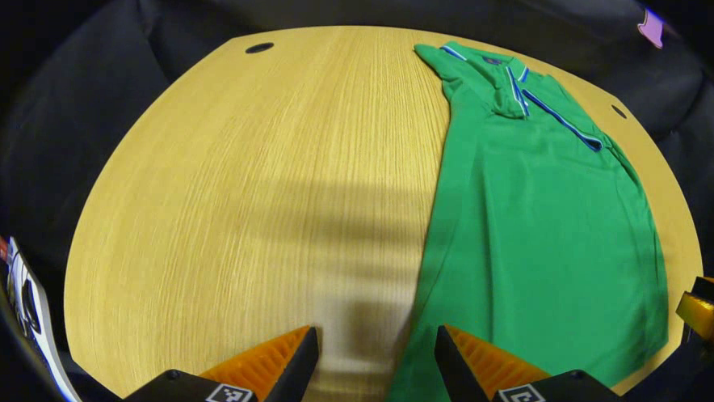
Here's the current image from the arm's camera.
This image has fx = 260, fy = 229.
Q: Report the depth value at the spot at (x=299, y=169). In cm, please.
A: 21.0 cm
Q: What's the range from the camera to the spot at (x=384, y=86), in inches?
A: 11.4 in
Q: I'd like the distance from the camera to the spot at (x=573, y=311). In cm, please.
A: 12.9 cm
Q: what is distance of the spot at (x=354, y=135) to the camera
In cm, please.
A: 23.5 cm
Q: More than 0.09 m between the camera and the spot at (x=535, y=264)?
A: yes
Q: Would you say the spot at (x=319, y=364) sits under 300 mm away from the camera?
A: yes
